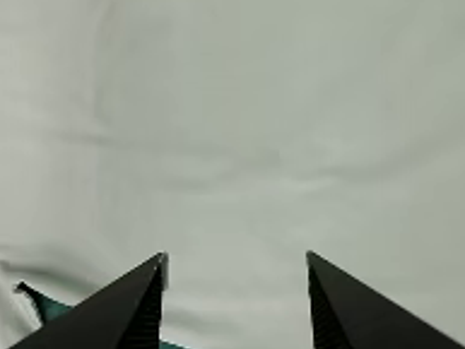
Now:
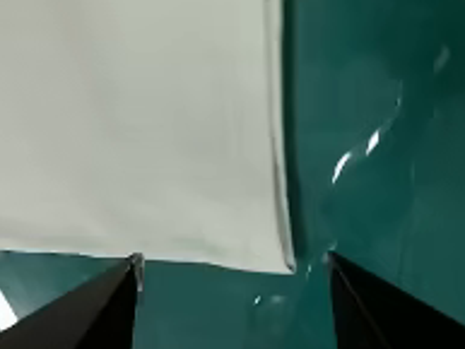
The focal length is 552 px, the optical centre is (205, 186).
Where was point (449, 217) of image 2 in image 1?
out of view
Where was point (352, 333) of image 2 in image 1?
on the gripper
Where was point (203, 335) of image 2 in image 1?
out of view
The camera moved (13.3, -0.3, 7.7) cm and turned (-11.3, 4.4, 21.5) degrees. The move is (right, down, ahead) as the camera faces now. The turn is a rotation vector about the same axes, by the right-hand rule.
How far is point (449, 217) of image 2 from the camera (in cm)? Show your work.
In image 1: out of view, so can't triangulate
Depth ≈ 24.9 cm
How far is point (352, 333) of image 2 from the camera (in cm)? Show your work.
In image 1: it moves with the camera, so can't triangulate
Depth ≈ 14.7 cm
